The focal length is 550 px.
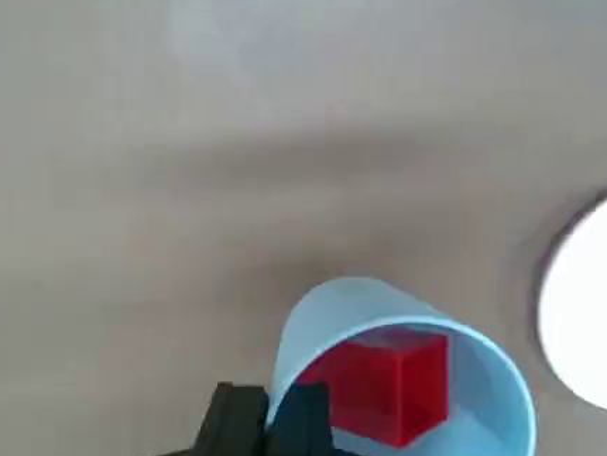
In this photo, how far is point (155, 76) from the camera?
34.1 centimetres

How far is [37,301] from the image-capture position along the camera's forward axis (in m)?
0.38

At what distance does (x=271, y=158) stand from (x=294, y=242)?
2.31 inches

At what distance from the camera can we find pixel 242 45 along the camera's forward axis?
337 millimetres

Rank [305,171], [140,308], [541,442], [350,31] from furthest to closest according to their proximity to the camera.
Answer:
[541,442] > [140,308] > [305,171] > [350,31]

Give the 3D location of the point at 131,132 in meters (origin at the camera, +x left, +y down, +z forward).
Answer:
(0.109, -0.061, 0.350)

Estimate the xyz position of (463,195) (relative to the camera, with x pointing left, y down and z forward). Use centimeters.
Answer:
(-10.8, -2.2, 36.7)

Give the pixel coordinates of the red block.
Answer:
(386, 384)

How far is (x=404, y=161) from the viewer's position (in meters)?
0.36

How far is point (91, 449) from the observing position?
16.37 inches

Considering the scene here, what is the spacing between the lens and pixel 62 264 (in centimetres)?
37.4

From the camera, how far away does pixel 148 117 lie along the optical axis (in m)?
0.35

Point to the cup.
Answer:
(472, 438)

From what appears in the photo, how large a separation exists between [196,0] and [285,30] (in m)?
0.06

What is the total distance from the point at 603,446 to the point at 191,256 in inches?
14.04

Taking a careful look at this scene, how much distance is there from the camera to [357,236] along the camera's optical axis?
37.3 cm

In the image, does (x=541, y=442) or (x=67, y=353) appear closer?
(x=67, y=353)

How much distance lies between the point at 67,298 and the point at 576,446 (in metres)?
0.41

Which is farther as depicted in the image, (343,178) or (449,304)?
(449,304)
